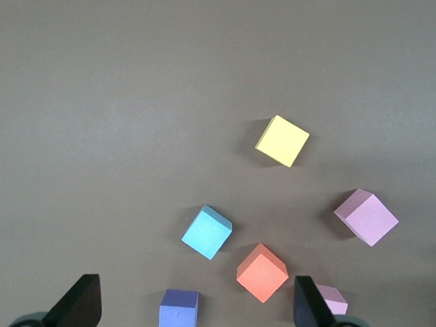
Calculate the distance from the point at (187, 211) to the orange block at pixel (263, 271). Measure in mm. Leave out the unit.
168
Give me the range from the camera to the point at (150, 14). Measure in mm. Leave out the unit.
572
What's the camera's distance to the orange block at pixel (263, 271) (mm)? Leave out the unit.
533
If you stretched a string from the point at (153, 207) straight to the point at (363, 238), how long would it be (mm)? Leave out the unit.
359
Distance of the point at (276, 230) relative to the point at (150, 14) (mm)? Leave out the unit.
440
